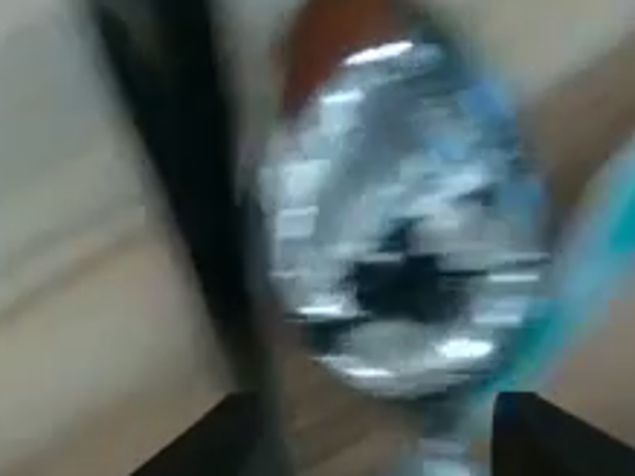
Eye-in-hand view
1. Checking: how far is the dark handle at pixel x=184, y=152 from my camera right now? Reply in plain English.
14.2cm, roughly.
2. What's the distance to the shiny spoon bowl at pixel x=401, y=259 from the camera position? Reply in plain English.
Somewhere near 14.1cm.
3. How far is it from the surface at x=372, y=277 over to the surface at x=259, y=381? Reply in plain English.
Looks like 2.7cm.
4. Please tell me the depth of the surface at x=372, y=277 as seen from the camera. Reply in plain English.
That's 14.1cm.
